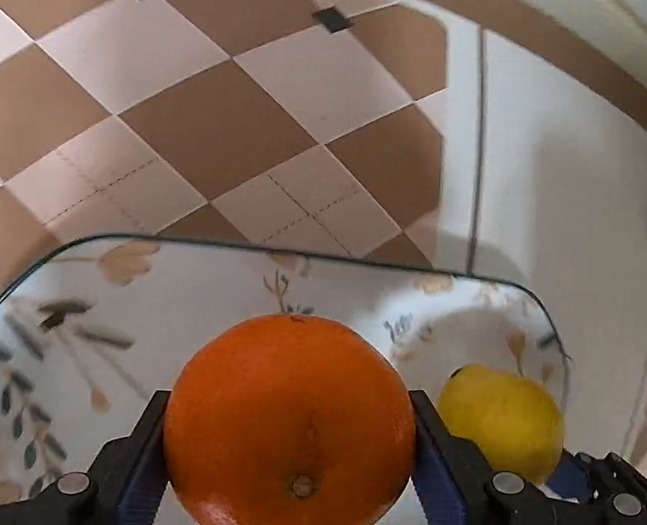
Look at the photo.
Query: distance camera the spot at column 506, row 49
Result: 20.3 centimeters.
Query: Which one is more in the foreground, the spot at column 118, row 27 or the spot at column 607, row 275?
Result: The spot at column 118, row 27.
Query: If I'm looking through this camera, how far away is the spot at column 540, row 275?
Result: 21.9 centimeters.
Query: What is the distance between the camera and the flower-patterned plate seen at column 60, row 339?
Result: 12.9 centimeters.
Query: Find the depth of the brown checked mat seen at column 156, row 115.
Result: 14.8 centimeters.
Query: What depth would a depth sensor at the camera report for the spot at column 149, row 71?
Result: 14.5 centimeters.
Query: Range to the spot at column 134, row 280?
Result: 13.3 centimeters.
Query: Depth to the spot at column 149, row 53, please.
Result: 14.4 centimeters.
